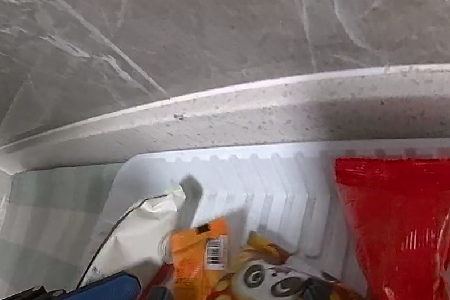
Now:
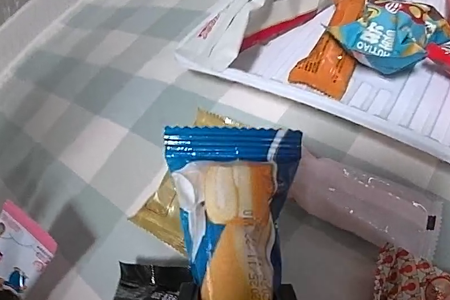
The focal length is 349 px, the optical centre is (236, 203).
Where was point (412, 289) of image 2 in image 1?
out of view
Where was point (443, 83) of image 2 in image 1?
out of view
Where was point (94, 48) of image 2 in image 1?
out of view
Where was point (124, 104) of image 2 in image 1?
out of view
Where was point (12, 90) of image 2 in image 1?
out of view
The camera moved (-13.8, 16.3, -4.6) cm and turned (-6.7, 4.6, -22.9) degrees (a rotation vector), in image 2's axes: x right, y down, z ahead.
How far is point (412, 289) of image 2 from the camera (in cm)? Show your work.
Same point in image 1: out of view, so can't triangulate
Depth ≈ 13.8 cm
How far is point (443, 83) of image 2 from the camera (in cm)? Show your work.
Same point in image 1: out of view, so can't triangulate
Depth ≈ 20.6 cm
